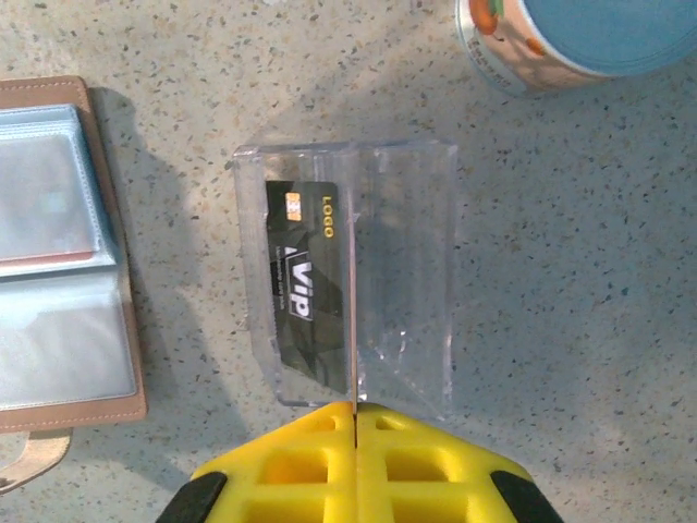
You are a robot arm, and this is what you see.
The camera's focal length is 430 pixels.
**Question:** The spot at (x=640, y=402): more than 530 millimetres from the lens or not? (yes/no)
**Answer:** no

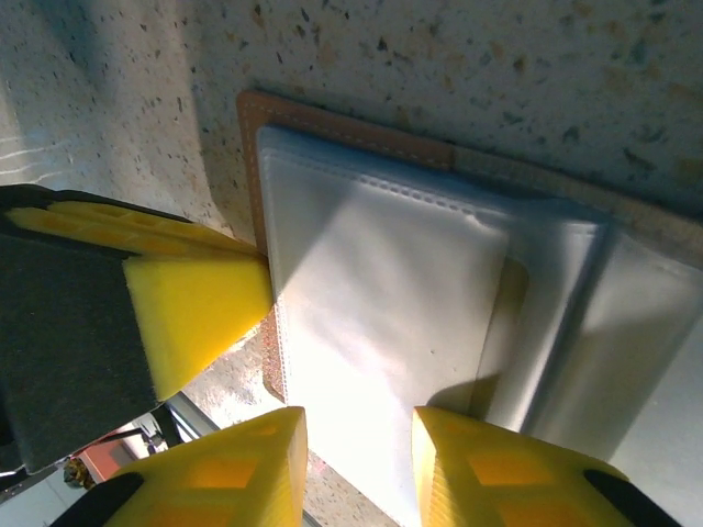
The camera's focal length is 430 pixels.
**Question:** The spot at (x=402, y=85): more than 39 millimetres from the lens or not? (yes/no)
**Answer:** yes

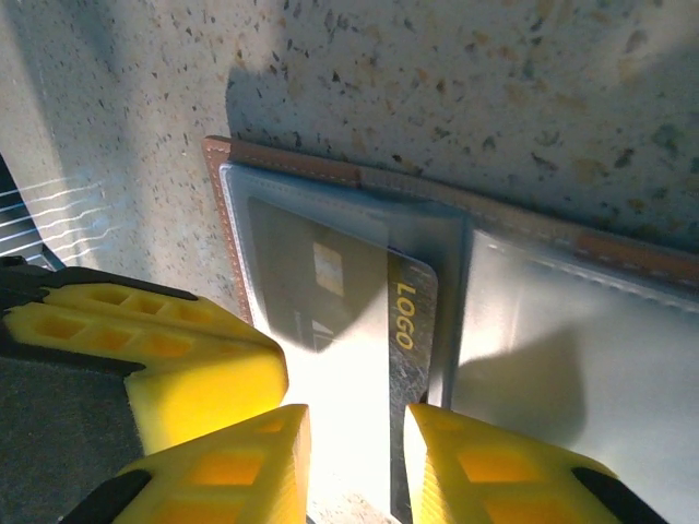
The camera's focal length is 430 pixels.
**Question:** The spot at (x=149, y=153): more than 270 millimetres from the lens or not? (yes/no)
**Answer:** no

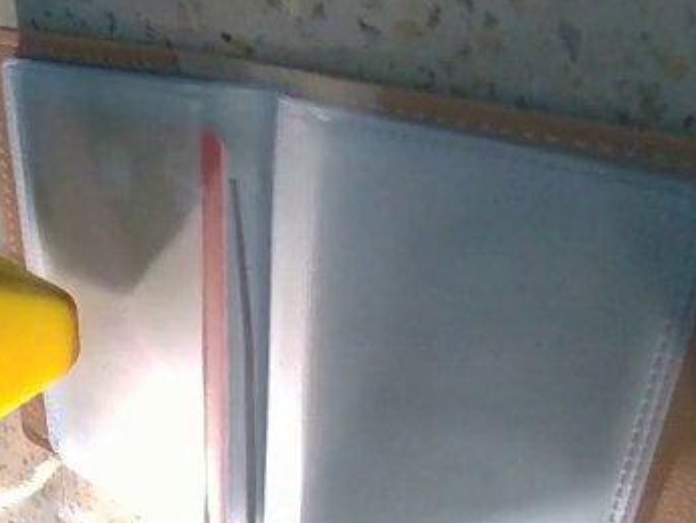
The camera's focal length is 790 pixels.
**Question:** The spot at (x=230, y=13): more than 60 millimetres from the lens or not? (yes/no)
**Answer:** yes

